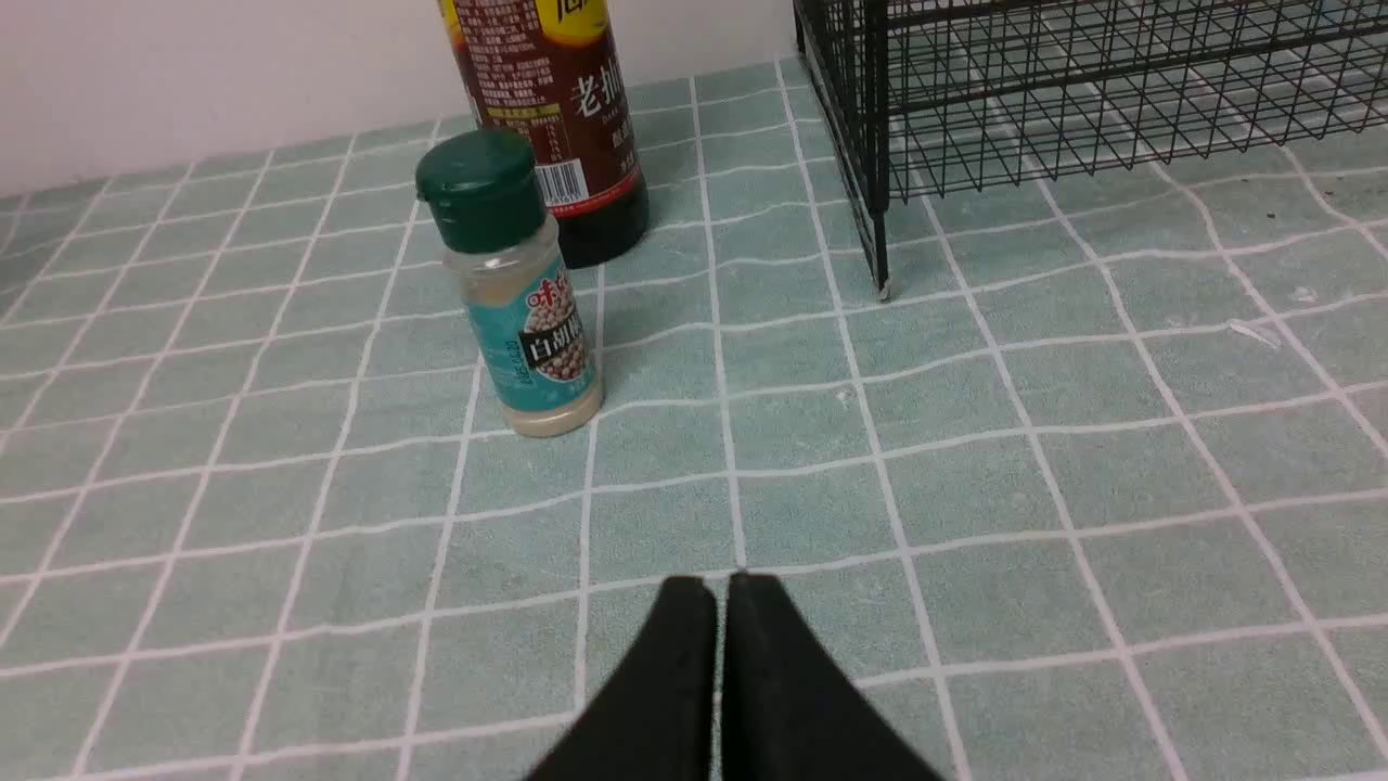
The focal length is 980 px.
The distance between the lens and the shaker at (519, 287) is 0.308 metres.
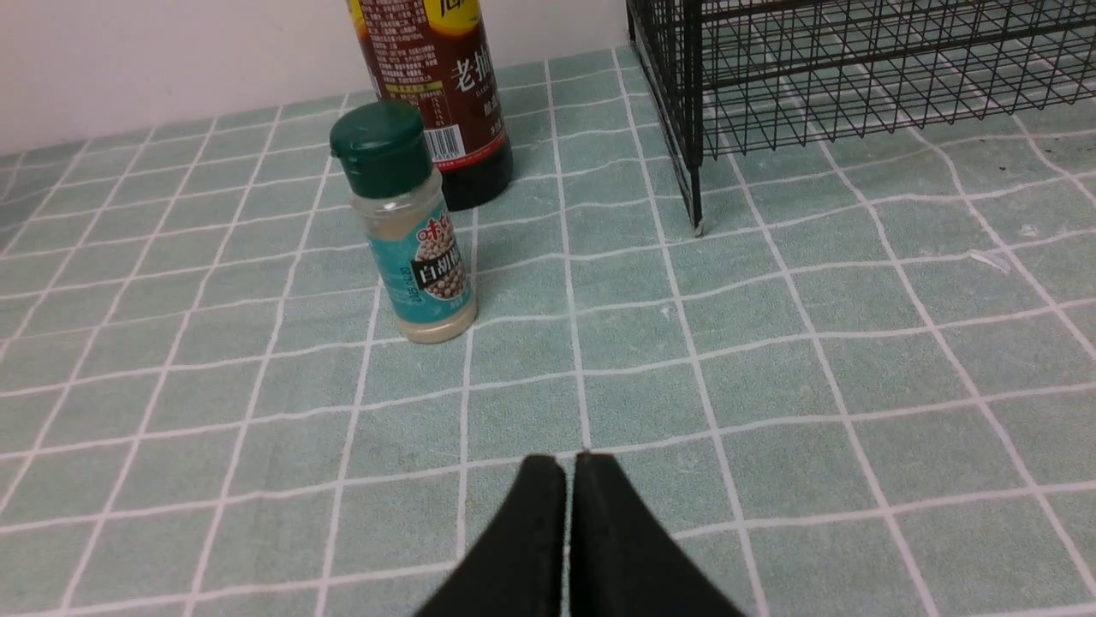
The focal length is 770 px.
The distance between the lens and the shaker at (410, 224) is 0.309 metres.
